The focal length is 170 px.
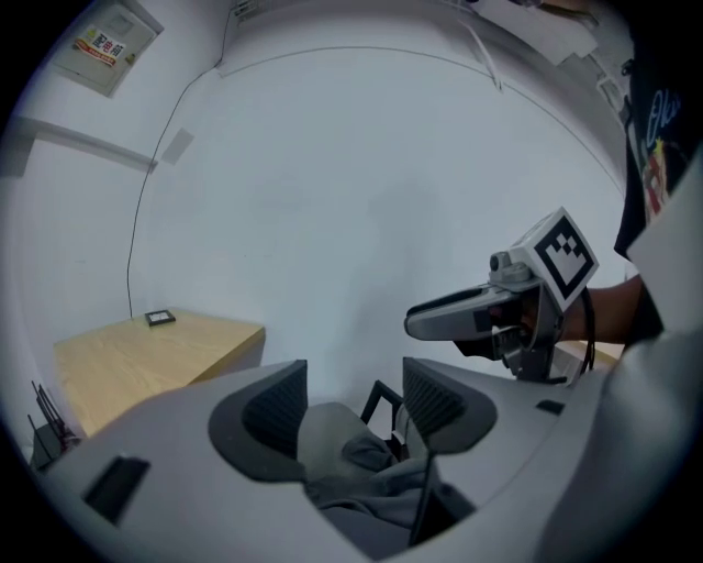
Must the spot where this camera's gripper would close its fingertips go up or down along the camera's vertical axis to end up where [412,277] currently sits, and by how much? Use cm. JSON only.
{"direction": "up", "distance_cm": 6.1}

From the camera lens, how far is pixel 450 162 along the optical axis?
0.51 metres

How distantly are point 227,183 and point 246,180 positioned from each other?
9.7cm

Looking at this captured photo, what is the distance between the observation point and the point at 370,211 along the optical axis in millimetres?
552

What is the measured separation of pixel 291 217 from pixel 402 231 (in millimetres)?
403

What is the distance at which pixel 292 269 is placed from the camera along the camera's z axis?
59.4 cm

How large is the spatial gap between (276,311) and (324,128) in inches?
29.61

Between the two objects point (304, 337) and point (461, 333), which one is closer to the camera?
point (461, 333)

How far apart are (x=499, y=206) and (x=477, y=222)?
15.1 centimetres

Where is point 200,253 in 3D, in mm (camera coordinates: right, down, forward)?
(-672, -117, 578)

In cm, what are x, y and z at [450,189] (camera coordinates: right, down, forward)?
(37.3, -34.0, 52.4)

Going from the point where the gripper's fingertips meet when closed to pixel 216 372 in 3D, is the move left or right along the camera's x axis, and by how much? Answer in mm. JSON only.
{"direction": "left", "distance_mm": 393}

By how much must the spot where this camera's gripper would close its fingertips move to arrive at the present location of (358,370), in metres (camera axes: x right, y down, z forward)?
(0.020, 0.326, 0.534)

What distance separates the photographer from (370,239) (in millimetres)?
565

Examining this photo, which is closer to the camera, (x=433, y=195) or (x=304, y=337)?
(x=433, y=195)

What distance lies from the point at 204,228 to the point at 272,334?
55.7cm

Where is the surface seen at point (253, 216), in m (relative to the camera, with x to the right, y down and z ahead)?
(-0.384, -0.248, 0.564)

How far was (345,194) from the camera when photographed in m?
0.55

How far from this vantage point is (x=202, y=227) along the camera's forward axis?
561mm

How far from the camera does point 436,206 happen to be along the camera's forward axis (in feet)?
1.76

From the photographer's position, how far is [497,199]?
517 millimetres

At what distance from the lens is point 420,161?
0.51 m

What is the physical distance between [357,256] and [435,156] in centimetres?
49.7

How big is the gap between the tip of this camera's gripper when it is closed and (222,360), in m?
0.52
